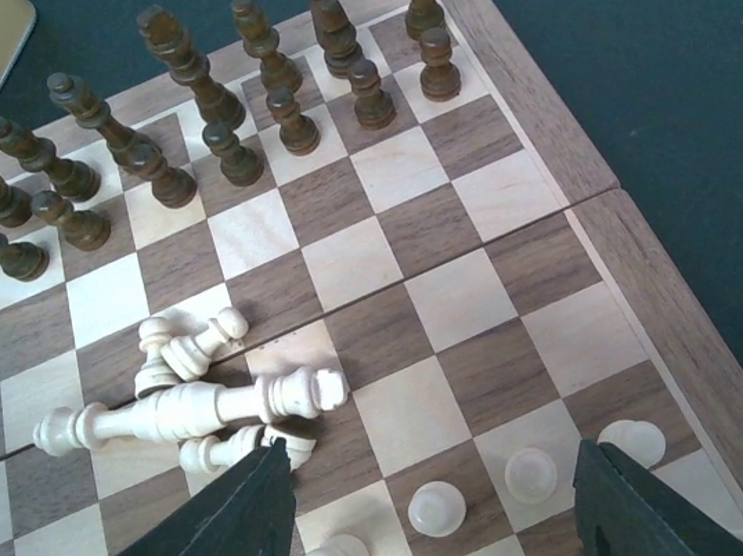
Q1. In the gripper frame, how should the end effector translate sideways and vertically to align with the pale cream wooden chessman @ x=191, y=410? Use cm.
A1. 7.4 centimeters left and 3.6 centimeters down

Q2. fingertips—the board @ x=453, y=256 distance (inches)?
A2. About 4.2 inches

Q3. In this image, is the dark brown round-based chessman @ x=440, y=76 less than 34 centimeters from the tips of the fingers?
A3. Yes

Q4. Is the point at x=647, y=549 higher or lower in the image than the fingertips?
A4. Lower

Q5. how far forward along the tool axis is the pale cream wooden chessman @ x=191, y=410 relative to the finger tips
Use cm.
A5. About 6.0 centimeters

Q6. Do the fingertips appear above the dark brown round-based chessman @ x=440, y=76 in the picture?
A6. No

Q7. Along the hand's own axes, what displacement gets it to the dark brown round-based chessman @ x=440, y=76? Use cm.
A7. 0.3 centimeters right, 5.3 centimeters up and 15.0 centimeters forward

